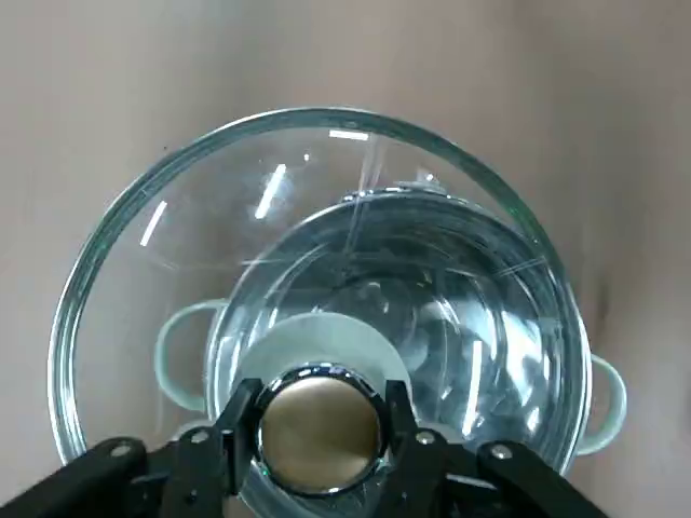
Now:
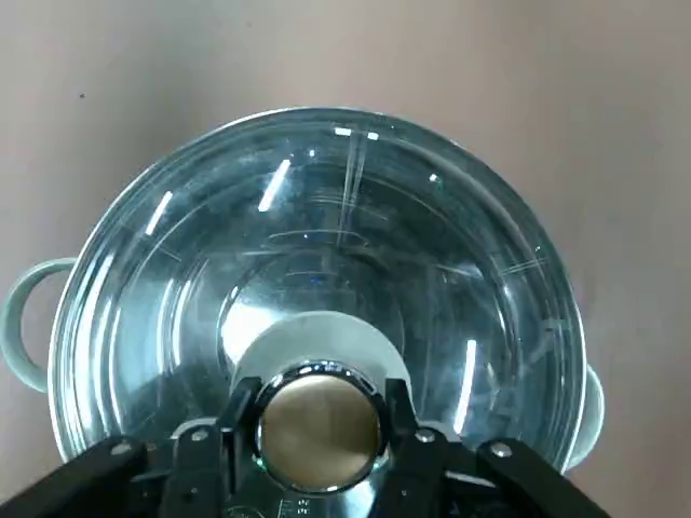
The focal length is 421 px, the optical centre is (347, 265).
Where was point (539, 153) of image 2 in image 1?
[558, 179]
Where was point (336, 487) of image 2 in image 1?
moved
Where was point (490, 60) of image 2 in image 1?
[514, 99]
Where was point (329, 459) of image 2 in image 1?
moved
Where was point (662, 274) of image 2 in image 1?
[664, 278]
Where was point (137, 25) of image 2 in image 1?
[207, 82]
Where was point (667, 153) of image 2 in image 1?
[668, 174]
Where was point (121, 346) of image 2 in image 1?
hidden
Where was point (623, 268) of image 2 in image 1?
[631, 274]
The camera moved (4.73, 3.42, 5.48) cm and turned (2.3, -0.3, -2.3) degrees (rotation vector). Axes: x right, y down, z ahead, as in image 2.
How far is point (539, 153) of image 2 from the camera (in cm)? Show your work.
Match in image 1: (558, 179)
Lens distortion: small
With the camera's turn undone = (558, 179) rotated by (-2.3, 0.3, 2.3) degrees = (562, 205)
Disparity in y = 205 - 153 = 52 px
Pixels from centre = 205 - 265 = -60 px
Depth = (focal length · move down - pixels from centre · move ahead) / disparity = (421 · 3.42 - (-60) · 5.48) / 52 = (1439.82 - (-328.8)) / 52 = 1768.62 / 52 = 34.0 cm
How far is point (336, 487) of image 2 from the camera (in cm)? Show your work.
Match in image 1: it moved, so can't triangulate
Depth by eye ≈ 12.9 cm
